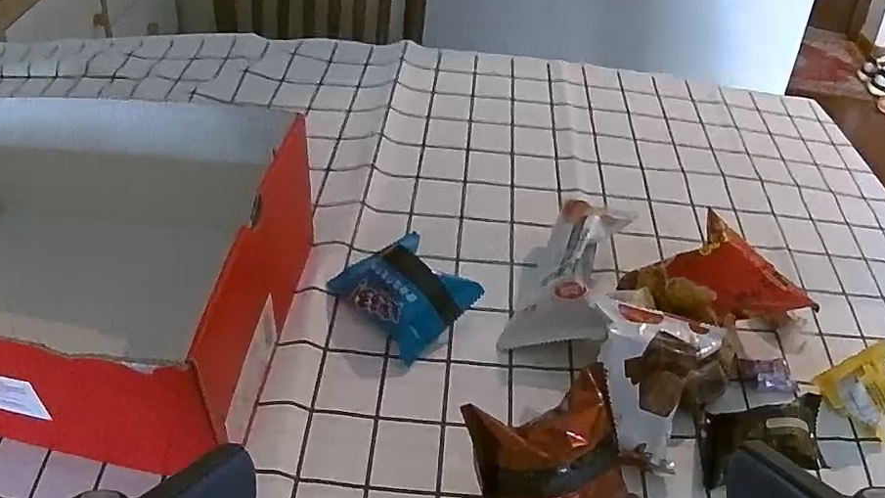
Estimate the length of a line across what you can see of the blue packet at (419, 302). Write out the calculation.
True size ≈ 6.8 cm
Endpoints: (370, 256), (447, 328)
Apparent size = sqrt((447 - 370)^2 + (328 - 256)^2) = 105 px
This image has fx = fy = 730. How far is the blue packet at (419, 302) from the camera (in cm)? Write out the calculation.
Distance = focal length * true size / apparent size = 730 * 6.8 / 105 = 47.3 cm
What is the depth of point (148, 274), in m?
0.467
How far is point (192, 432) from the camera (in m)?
0.323
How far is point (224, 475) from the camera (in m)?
0.115
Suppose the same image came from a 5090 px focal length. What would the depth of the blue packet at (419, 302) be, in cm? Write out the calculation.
Distance = focal length * true size / apparent size = 5090 * 6.8 / 105 = 329.6 cm
